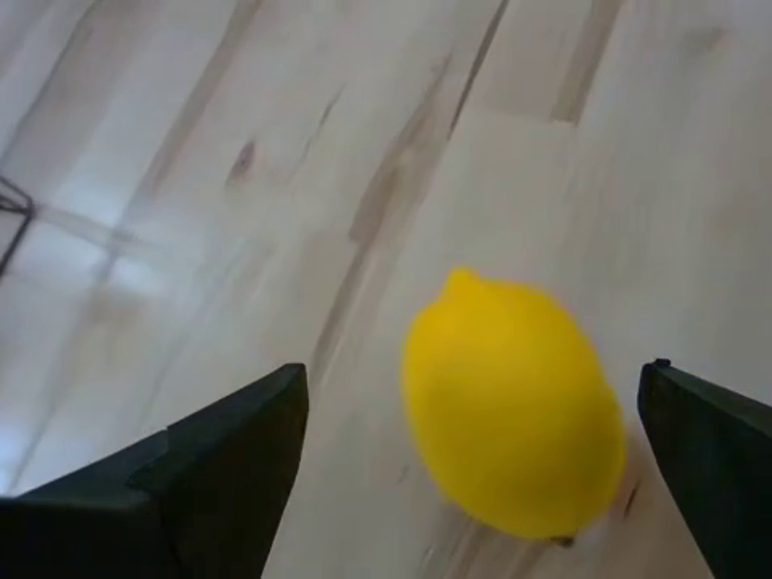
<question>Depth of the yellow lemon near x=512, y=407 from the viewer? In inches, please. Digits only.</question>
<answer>4.4</answer>
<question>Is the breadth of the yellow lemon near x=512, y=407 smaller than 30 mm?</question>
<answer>No.</answer>
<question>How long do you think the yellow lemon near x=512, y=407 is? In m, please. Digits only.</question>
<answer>0.068</answer>
